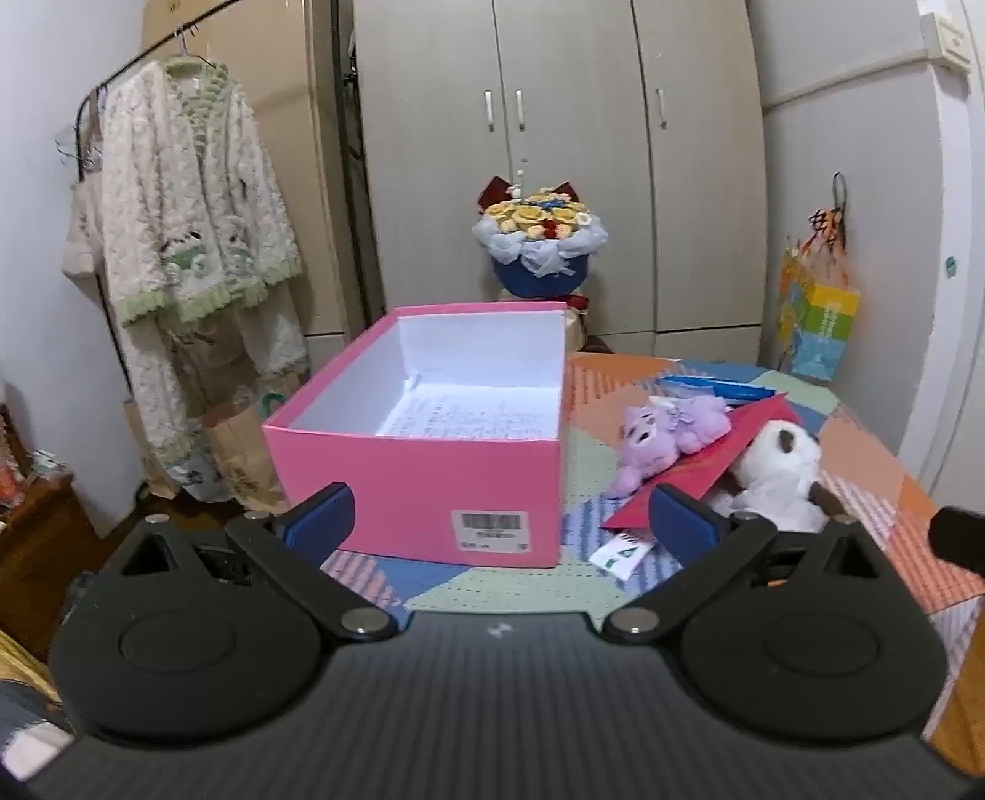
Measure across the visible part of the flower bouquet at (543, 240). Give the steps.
True size ~ 24.4 cm
Opposite edges: (476, 235), (602, 245)
Size in pixels = sqrt((602 - 476)**2 + (245 - 235)**2) = 126 px
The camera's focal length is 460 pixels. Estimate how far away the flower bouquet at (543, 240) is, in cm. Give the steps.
Distance from the camera = focal length * true size / size in pixels = 460 * 24.4 / 126 = 89.1 cm
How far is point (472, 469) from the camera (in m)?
0.27
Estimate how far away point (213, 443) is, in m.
1.02
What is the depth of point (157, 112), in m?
0.66
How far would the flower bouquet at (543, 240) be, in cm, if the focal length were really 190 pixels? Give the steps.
Distance from the camera = focal length * true size / size in pixels = 190 * 24.4 / 126 = 36.8 cm
